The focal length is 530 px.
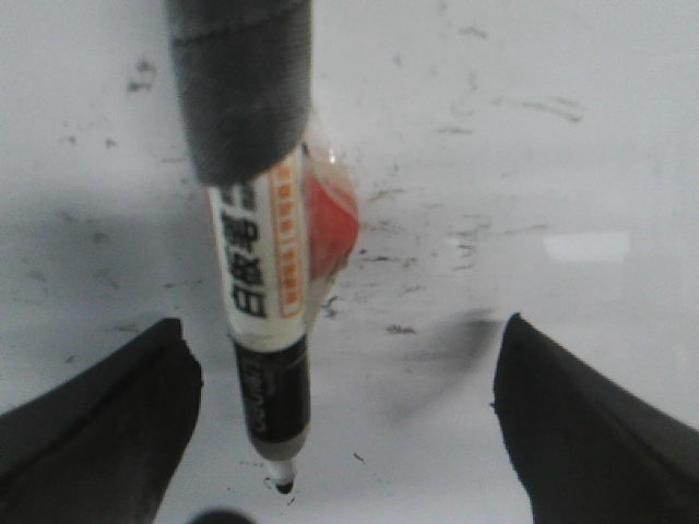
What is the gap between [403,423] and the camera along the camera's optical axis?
0.517ft

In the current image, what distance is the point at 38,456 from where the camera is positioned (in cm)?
6.5

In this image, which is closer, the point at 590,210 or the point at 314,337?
the point at 590,210

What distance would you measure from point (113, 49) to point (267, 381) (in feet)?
0.218

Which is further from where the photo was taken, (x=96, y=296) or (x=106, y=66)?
(x=96, y=296)

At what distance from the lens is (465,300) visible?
0.129m

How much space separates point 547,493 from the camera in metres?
0.093

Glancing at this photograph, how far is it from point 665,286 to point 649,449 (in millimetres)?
69

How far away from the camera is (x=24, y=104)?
10.1cm

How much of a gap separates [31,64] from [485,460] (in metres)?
0.158

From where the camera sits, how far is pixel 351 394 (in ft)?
0.493

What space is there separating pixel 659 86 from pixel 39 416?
113 millimetres

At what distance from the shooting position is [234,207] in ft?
0.266

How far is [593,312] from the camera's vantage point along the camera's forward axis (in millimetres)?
131

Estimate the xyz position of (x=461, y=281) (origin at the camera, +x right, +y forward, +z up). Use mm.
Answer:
(26, 125, -10)

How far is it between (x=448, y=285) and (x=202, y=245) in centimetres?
5.7

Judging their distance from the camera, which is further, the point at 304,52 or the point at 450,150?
the point at 450,150

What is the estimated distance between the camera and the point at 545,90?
9.8cm

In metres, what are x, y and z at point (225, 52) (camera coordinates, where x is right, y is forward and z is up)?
(-0.016, 0.068, 0.023)

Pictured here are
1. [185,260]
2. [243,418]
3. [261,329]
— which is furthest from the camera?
[243,418]

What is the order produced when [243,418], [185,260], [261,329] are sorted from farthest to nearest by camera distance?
[243,418] → [185,260] → [261,329]

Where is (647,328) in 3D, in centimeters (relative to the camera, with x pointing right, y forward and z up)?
(7.3, 13.3, -2.2)
